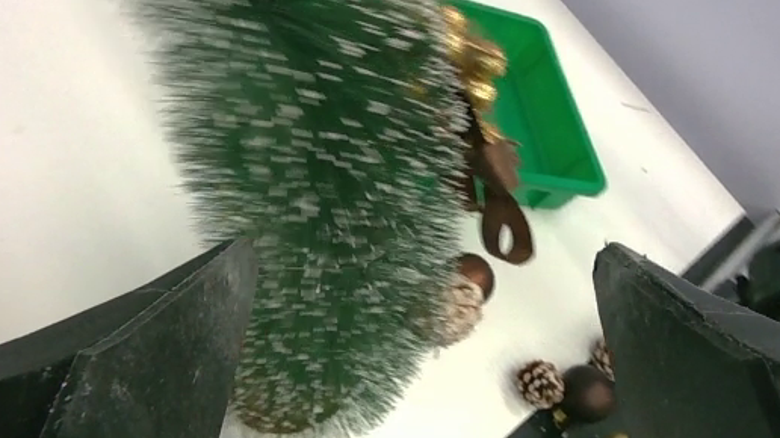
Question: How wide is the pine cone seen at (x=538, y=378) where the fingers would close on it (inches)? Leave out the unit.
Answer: 1.4

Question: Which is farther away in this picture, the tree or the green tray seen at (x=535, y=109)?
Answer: green tray

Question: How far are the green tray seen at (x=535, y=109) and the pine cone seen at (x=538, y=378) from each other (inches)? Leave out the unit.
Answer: 12.8

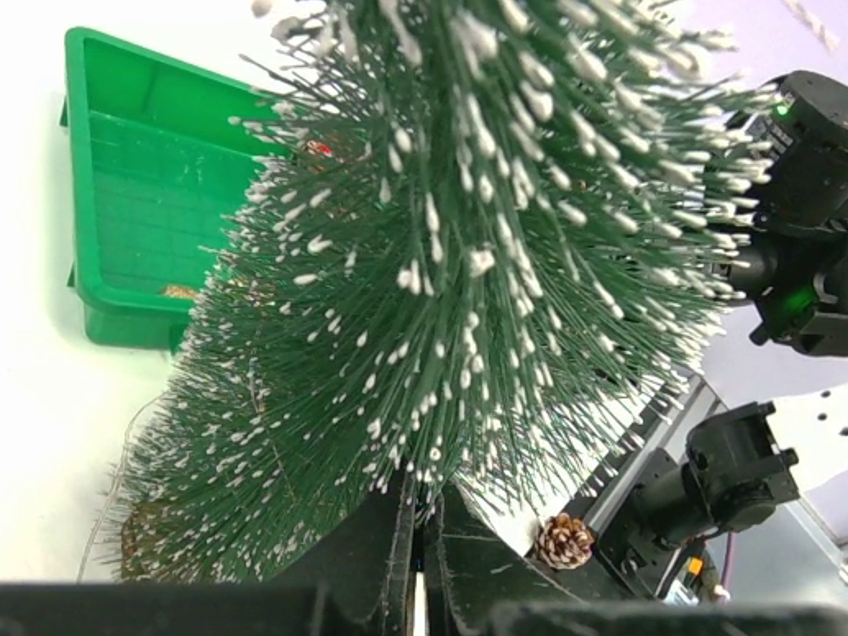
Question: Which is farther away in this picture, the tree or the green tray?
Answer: green tray

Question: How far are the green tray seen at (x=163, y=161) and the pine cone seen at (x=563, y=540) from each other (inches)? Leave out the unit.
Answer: 17.4

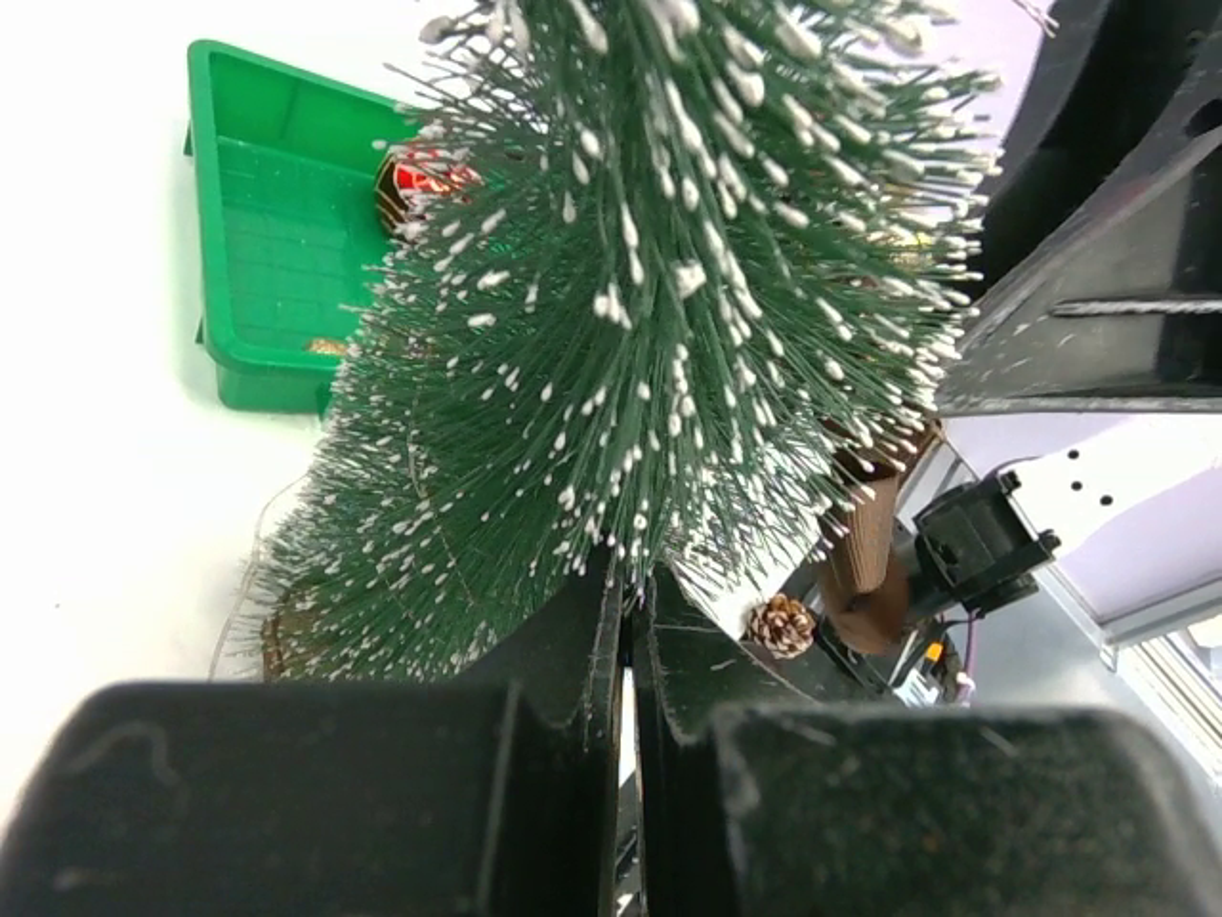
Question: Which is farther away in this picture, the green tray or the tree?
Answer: green tray

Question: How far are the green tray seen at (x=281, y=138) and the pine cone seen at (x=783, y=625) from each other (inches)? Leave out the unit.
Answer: 19.0

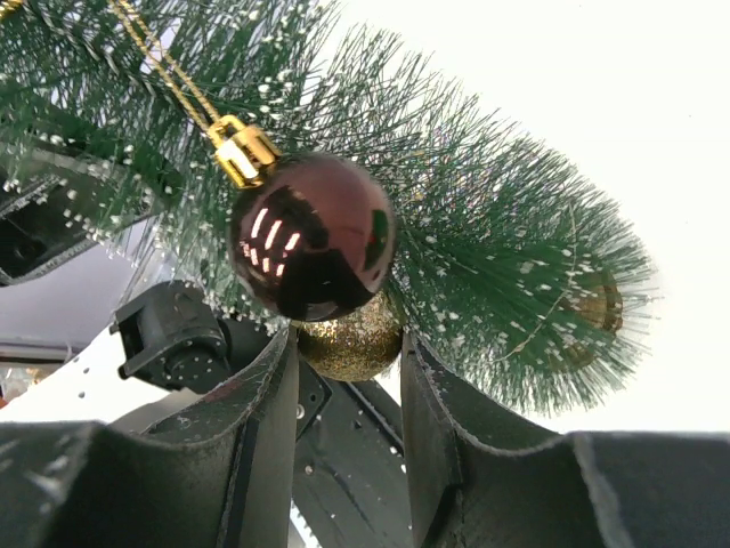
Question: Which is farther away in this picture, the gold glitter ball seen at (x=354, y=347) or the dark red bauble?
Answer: gold glitter ball

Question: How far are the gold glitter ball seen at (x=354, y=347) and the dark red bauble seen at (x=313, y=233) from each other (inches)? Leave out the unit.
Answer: 2.3

